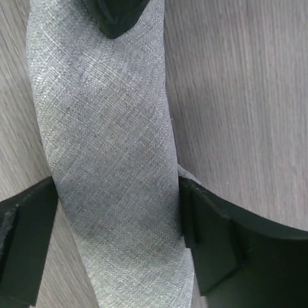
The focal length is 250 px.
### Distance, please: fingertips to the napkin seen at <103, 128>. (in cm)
Looks like 4.6cm.

